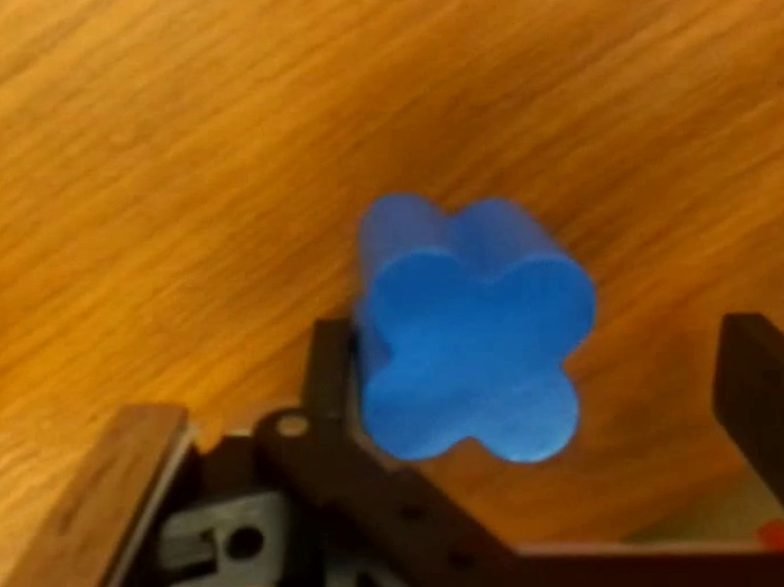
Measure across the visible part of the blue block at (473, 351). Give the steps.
Physical size ≈ 4.5 cm
Edges: (471, 439), (479, 201)
Apparent size = √((479 − 471)² + (439 − 201)²) = 238 px
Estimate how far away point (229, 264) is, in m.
0.17
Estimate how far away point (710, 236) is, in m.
0.17
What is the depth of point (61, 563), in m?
0.09
